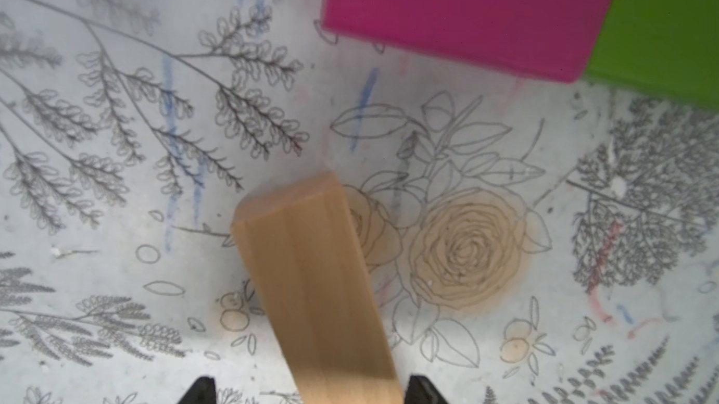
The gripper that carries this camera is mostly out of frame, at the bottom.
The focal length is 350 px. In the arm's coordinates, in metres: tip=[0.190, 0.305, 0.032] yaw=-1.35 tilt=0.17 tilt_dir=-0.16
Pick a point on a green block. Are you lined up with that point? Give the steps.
Green block: pixel (706, 38)
Spot straight below the gripper: (312, 384)
Gap right in the picture ≈ 0.092 m
Gap up in the picture ≈ 0.085 m
Picture right, in the arm's axes = (cos(yaw), sin(yaw)) = (cos(-1.35), sin(-1.35)) = (0.219, -0.976)
Picture up, in the arm's axes = (-sin(yaw), cos(yaw)) = (0.976, 0.219)
Move = gap right × picture right + gap up × picture up = 0.092 × (0.219, -0.976) + 0.085 × (0.976, 0.219) = (0.103, -0.071) m
Goal = tip + move = (0.190, 0.305) + (0.103, -0.071) = (0.293, 0.234) m
Length of the move = √(0.103² + (-0.071)²) = 0.125 m
Lined up (within 0.02 m)? 0.125 ≥ 0.02, so no
